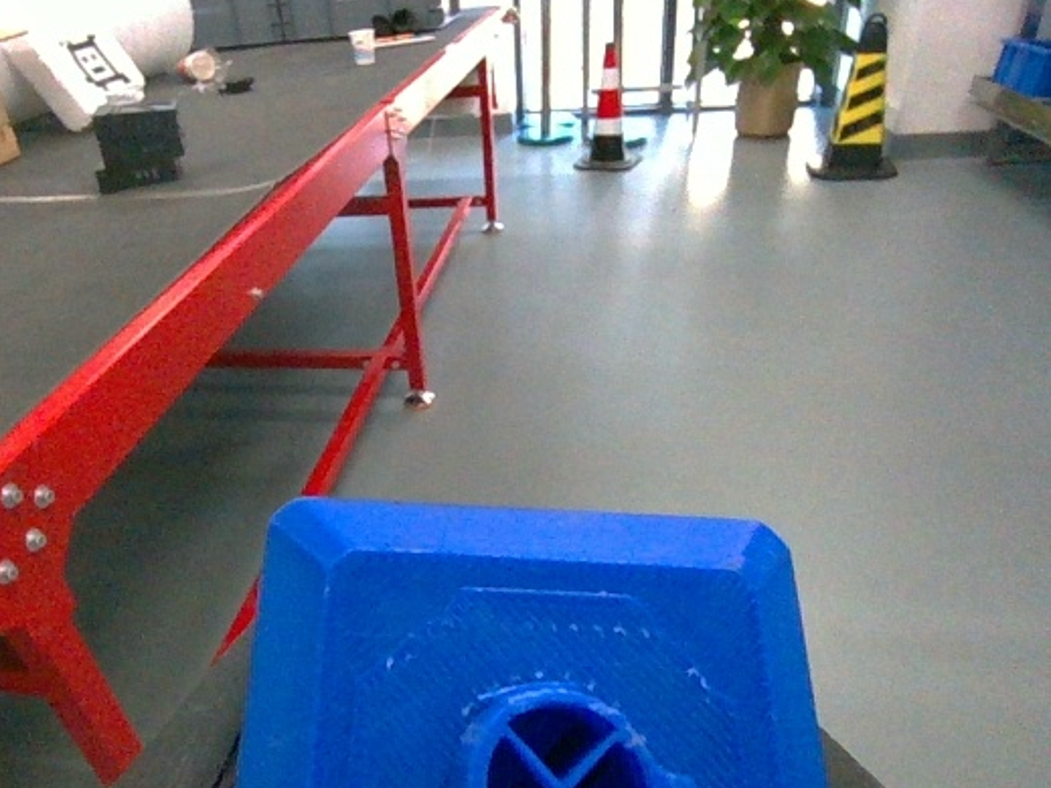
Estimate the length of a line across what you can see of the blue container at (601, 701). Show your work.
Real size ≈ 4.5 cm
Endpoints: (250, 701), (811, 701)
Apparent size = 811 − 250 = 561 px
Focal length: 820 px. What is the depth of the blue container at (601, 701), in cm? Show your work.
Distance = focal length × real size / apparent size = 820 × 4.5 / 561 = 6.6 cm
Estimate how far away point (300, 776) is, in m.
0.061
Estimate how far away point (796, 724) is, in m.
0.064
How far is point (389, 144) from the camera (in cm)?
185.5
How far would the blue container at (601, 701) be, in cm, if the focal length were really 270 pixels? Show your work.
Distance = focal length × real size / apparent size = 270 × 4.5 / 561 = 2.2 cm
